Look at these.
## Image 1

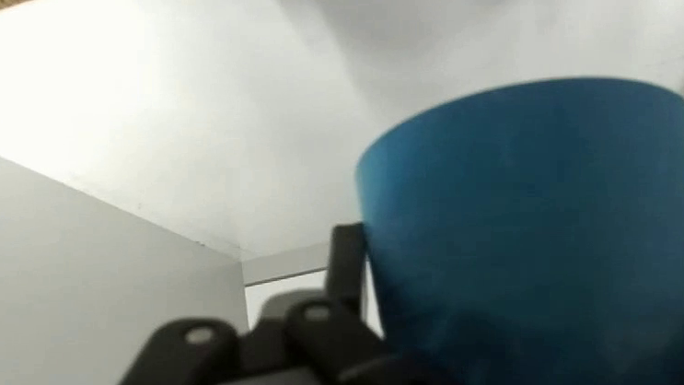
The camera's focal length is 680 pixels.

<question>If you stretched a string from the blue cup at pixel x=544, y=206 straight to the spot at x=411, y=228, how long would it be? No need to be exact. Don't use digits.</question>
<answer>three centimetres</answer>
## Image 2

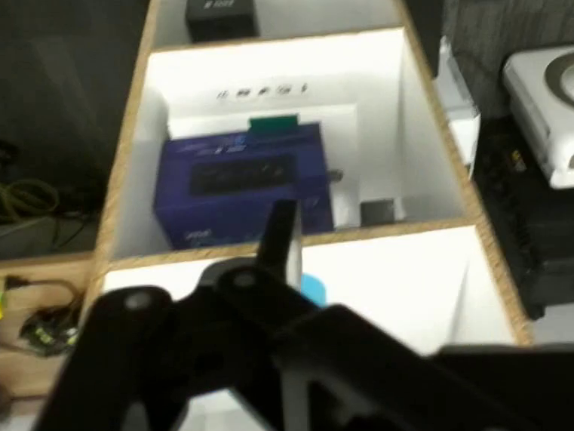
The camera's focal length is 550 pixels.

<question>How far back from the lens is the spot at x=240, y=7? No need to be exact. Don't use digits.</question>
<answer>ninety-nine centimetres</answer>
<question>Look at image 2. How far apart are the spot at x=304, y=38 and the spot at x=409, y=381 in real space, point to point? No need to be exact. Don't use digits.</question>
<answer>sixty-five centimetres</answer>
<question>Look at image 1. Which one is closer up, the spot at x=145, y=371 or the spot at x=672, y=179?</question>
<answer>the spot at x=145, y=371</answer>
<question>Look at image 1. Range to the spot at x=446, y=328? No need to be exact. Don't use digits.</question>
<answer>twelve centimetres</answer>
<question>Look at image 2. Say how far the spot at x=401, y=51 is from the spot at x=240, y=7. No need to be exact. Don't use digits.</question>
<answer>forty-one centimetres</answer>
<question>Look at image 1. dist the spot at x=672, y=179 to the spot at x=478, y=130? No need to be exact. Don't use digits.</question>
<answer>four centimetres</answer>
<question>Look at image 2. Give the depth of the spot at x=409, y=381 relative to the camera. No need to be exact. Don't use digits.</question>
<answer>eight centimetres</answer>
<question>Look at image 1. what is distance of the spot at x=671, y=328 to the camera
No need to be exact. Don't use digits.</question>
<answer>twelve centimetres</answer>
